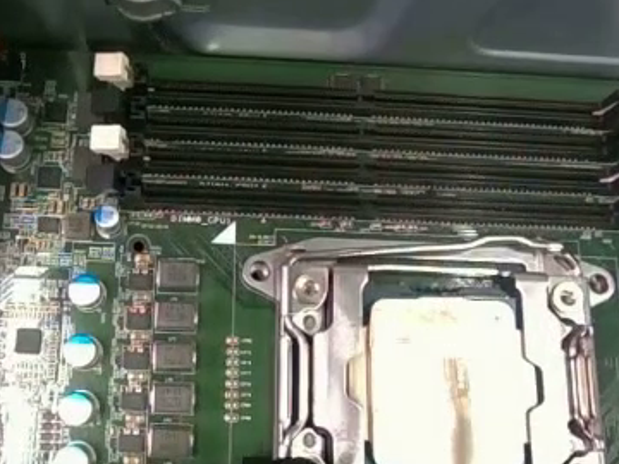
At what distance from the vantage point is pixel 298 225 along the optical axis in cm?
18.6

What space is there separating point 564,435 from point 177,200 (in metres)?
0.116

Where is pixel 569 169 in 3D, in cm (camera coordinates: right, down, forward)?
(7.3, -1.8, 20.1)

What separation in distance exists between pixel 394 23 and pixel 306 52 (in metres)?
0.027

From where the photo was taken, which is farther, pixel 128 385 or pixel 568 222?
pixel 568 222

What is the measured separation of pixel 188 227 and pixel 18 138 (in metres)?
0.050

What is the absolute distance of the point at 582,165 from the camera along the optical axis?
202 millimetres

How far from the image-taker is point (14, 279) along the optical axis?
17.0cm

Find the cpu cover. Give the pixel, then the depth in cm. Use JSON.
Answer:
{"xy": [310, 375], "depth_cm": 17.3}

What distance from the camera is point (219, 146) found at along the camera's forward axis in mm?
187

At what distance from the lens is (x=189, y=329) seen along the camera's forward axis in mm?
170

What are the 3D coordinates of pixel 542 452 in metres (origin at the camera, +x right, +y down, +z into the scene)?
(0.058, 0.055, 0.177)

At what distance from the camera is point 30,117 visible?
17.7cm

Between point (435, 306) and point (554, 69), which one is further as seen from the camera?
point (554, 69)

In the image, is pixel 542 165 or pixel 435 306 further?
pixel 542 165

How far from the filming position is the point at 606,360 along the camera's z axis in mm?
193

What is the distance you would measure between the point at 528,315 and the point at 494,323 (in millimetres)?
10

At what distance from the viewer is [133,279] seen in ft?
0.574
